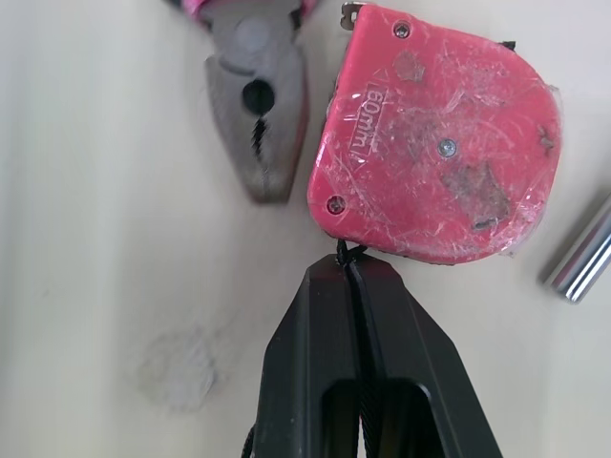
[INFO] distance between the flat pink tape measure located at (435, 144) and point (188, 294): 80 mm.
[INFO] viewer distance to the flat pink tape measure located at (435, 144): 87 mm.
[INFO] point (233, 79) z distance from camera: 100 mm.
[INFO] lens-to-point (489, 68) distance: 88 mm.
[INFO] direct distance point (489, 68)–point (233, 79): 64 mm.
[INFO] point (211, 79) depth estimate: 102 mm.
